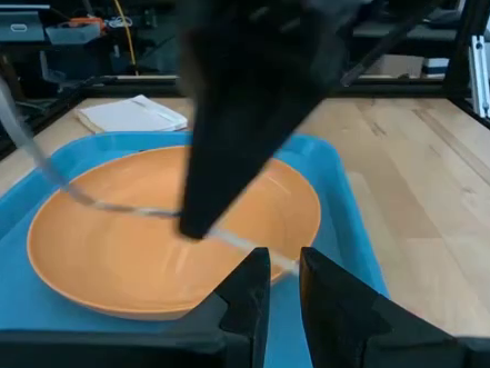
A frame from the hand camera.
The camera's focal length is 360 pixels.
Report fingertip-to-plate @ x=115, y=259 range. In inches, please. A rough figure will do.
Around 10 inches.

